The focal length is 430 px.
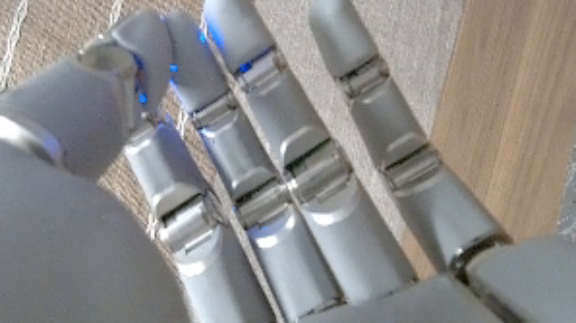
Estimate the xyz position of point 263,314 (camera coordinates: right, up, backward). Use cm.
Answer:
(-0.7, -3.9, -11.5)

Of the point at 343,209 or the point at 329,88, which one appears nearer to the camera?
the point at 343,209

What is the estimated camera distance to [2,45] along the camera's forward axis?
504 millimetres

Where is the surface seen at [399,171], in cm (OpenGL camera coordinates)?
(3.2, -0.3, -12.7)

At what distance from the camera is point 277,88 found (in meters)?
0.120

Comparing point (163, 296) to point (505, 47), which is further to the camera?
point (505, 47)

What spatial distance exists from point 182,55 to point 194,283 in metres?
0.060

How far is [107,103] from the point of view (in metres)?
0.091

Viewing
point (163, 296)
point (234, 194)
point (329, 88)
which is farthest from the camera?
point (329, 88)

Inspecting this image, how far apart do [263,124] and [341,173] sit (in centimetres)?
2.4

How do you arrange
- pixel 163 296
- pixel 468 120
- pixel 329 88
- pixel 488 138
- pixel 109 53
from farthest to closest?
pixel 329 88
pixel 468 120
pixel 488 138
pixel 109 53
pixel 163 296

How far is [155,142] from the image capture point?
0.414ft

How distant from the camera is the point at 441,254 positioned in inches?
4.25

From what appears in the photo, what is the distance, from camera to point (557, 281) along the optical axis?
69 millimetres

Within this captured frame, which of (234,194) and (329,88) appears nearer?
(234,194)

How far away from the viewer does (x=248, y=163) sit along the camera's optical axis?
0.413ft

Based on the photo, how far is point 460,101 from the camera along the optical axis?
0.474m

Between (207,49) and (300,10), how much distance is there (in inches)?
17.77

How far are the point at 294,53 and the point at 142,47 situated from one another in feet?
1.458

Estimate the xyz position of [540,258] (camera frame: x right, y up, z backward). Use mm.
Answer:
(44, -16, -77)

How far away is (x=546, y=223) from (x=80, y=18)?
518mm

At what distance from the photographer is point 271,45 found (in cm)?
12.3

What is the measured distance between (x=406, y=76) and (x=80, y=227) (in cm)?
53.2
